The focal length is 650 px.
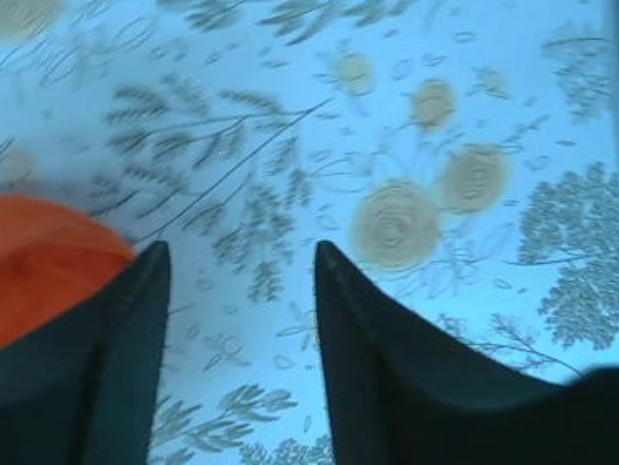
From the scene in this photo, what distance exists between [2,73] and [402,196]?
0.549ft

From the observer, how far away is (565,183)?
0.304 metres

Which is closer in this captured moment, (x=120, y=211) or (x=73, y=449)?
(x=73, y=449)

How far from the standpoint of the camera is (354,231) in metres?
0.280

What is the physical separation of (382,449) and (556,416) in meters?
0.037

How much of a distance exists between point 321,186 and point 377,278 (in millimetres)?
48

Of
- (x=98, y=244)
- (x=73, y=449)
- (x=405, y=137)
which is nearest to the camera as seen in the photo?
(x=73, y=449)

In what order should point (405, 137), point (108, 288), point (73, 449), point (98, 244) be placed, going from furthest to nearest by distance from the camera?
point (405, 137) → point (98, 244) → point (108, 288) → point (73, 449)

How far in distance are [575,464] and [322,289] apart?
0.315 ft

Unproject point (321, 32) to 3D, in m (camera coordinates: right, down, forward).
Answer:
(0.005, -0.080, 0.256)

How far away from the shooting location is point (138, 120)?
9.57 inches

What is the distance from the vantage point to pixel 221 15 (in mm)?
243

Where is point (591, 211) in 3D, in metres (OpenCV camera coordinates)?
(0.128, -0.010, 0.311)

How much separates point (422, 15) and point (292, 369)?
0.158 m

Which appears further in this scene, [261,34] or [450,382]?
[261,34]

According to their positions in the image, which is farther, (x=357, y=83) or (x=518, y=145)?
(x=518, y=145)

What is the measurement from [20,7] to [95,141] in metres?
0.056

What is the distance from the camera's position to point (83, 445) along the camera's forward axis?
0.072 meters

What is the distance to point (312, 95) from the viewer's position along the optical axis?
0.855ft

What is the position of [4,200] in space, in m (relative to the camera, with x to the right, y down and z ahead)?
(-0.108, -0.011, 0.222)

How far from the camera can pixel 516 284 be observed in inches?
12.15

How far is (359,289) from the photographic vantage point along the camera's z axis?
4.51 inches

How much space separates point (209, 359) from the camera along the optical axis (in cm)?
27.4
